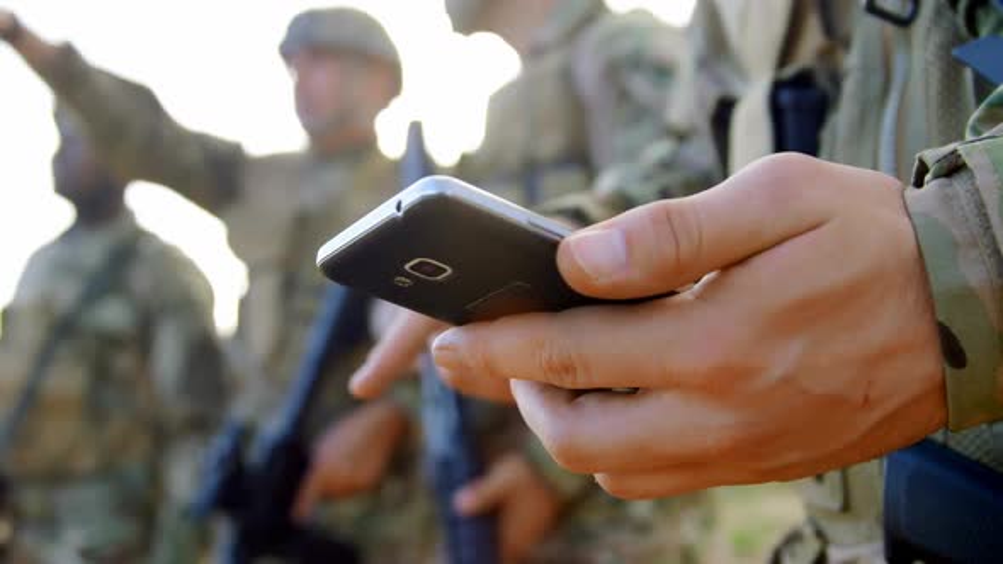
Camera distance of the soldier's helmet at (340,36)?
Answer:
316.0 cm.
